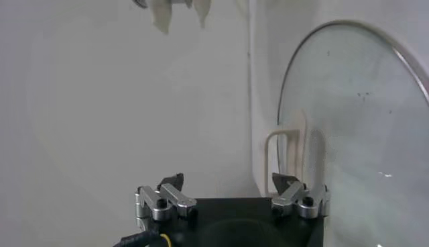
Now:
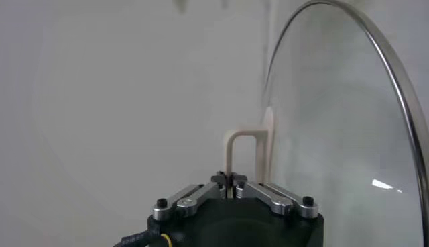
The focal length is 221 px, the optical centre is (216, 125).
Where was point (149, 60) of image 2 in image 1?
[141, 72]
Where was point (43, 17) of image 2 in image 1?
[40, 38]
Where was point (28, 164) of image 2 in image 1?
[31, 176]
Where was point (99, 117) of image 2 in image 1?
[97, 128]
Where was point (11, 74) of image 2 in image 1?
[11, 92]
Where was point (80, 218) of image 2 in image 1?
[83, 225]
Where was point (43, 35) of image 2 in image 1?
[40, 54]
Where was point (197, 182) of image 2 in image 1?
[192, 184]
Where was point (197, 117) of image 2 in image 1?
[189, 123]
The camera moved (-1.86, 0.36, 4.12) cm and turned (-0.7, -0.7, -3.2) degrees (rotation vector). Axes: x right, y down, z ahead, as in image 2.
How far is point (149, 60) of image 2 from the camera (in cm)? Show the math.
Match in image 1: (141, 72)
Lens distortion: small
With the camera's turn undone = (141, 72) rotated by (0.7, 0.7, 3.2) degrees = (147, 65)
Parallax in y = 65 - 60 = 5 px, too small to triangulate
Depth ≈ 57.9 cm
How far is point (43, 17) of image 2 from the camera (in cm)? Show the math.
Match in image 1: (40, 38)
Lens distortion: small
With the camera's turn undone = (40, 38) rotated by (0.7, 0.7, 3.2) degrees = (49, 26)
Parallax in y = 26 - 17 = 9 px, too small to triangulate
Depth ≈ 55.1 cm
